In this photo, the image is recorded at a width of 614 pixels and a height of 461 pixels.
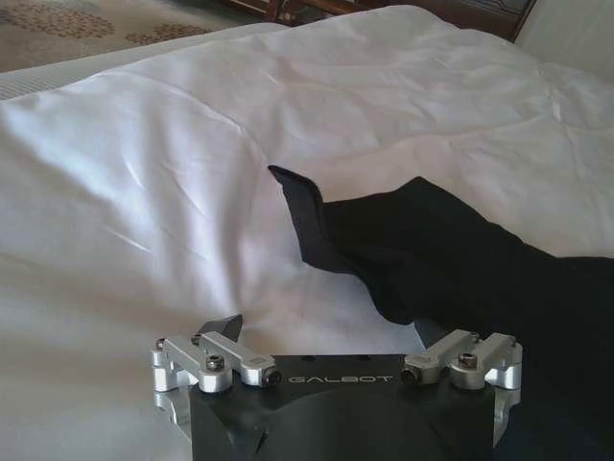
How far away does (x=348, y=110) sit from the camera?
0.389 meters

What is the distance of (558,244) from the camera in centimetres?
31.3

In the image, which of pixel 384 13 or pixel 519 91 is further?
pixel 384 13

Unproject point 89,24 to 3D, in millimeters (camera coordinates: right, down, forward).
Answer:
(-1286, -1243, 2208)

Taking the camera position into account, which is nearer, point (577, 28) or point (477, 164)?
point (477, 164)

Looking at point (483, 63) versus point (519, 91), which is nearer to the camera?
point (519, 91)

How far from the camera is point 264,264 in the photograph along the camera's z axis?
225mm

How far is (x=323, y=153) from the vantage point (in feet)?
1.071

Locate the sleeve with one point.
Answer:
[308,219]

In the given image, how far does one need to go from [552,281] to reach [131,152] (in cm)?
29.6

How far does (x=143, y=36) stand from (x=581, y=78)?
7.542ft

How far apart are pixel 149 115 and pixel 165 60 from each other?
0.100 metres

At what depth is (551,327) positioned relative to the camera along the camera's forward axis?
0.246 metres

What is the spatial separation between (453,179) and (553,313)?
0.142 meters

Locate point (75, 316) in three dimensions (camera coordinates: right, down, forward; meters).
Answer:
(-0.100, 0.035, 0.162)

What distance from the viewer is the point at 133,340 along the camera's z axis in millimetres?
169

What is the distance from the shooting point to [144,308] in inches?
7.20

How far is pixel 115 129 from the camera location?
0.238 meters
